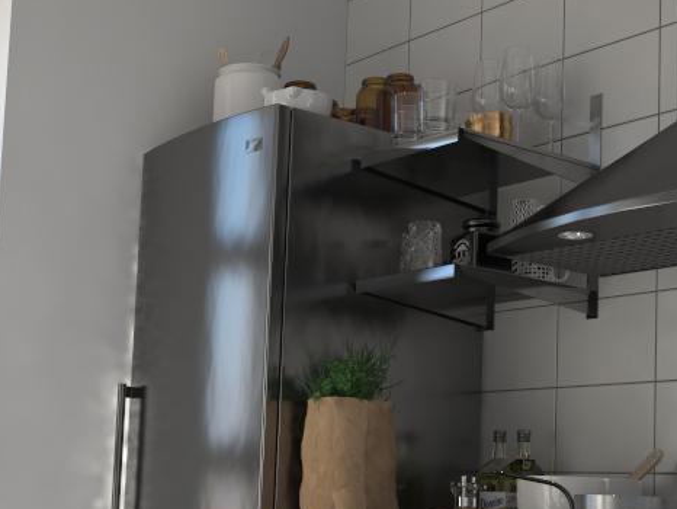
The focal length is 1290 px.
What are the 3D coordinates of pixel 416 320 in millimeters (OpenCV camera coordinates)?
(180, 156, 3030)

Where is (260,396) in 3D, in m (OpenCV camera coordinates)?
(-0.17, 0.30, 2.73)

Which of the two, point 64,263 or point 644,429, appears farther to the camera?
point 64,263

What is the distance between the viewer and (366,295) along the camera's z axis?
2943mm

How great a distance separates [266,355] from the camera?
8.99 ft

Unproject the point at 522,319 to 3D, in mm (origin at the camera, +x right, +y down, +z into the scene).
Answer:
(431, 155, 3083)

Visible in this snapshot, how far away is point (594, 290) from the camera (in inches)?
115

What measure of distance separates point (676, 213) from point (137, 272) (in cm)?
143

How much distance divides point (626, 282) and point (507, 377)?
39cm

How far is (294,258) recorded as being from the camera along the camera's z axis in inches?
111

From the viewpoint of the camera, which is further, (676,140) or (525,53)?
(525,53)

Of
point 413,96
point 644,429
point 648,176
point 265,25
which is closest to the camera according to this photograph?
point 648,176

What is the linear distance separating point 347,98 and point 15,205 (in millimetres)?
1104

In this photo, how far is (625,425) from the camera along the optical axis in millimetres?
2805

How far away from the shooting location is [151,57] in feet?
11.0

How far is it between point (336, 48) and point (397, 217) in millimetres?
892

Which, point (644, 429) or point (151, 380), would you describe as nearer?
point (644, 429)

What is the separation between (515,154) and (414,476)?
30.0 inches

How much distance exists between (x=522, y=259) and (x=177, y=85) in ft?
3.67

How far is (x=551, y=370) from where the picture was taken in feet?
9.81

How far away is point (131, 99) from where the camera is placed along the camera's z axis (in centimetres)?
329

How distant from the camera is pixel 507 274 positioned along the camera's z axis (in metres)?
2.76

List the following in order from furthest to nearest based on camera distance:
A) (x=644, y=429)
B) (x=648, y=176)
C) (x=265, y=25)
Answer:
1. (x=265, y=25)
2. (x=644, y=429)
3. (x=648, y=176)
